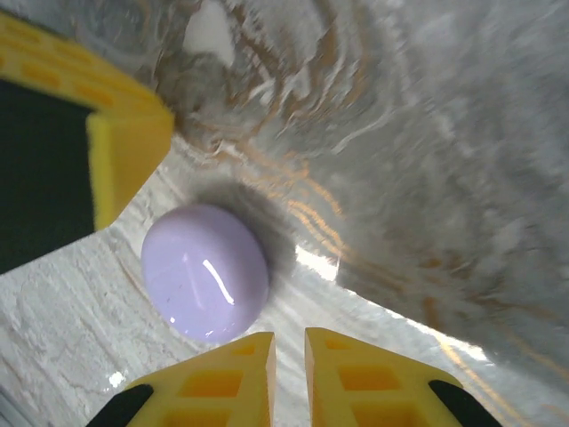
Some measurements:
Tell me the distance from the camera to pixel (23, 24). I need it in millimeters. Number only. 101
Compute the depth of pixel (36, 206) in camera coordinates. I need it in millimeters. Number only. 80
What's the depth to pixel (474, 358)? I need it in millimeters. Number only. 97
Which is closer: pixel (100, 302), pixel (79, 28)? pixel (79, 28)
Say the depth of pixel (495, 27). I need it in millimeters. Number only. 77
